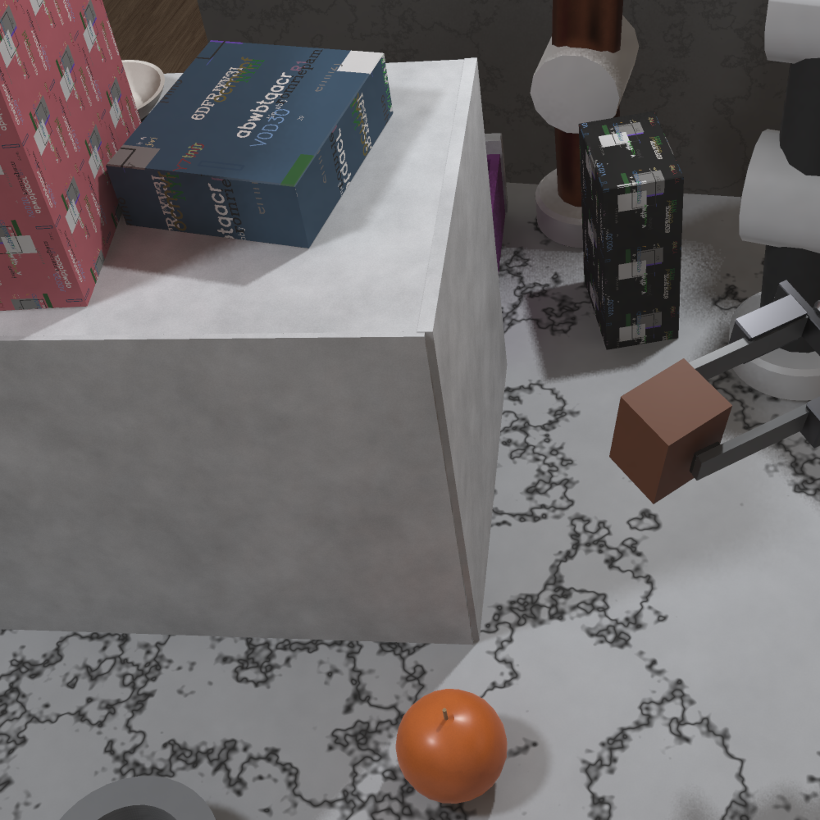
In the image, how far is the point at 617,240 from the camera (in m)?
1.01

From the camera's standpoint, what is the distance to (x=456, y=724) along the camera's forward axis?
786mm

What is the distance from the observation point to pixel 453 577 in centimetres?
84.8

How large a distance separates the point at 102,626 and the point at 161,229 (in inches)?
12.71

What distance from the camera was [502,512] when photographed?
98.5 centimetres

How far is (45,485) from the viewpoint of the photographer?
831 millimetres

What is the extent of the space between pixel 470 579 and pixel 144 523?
0.22 meters

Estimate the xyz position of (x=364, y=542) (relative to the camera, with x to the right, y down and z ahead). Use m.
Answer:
(-0.030, 0.087, 0.833)

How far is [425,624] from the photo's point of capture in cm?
89.2

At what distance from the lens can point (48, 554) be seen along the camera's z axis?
2.910 feet

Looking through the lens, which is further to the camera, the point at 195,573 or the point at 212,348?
the point at 195,573

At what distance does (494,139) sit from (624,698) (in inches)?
21.66

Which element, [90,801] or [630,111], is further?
[630,111]

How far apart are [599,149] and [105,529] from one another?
1.589ft

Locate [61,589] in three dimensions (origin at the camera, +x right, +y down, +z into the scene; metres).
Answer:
(-0.252, 0.129, 0.916)

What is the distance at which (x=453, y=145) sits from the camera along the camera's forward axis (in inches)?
32.17

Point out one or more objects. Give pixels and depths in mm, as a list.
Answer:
- box [253,142]: 765 mm

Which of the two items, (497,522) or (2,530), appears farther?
(497,522)
